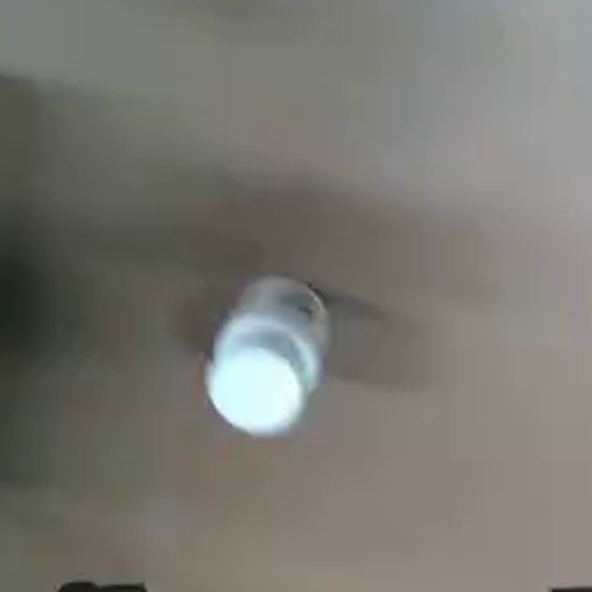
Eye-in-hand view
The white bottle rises 2 inches from the tabletop.
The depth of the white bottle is 11 inches.
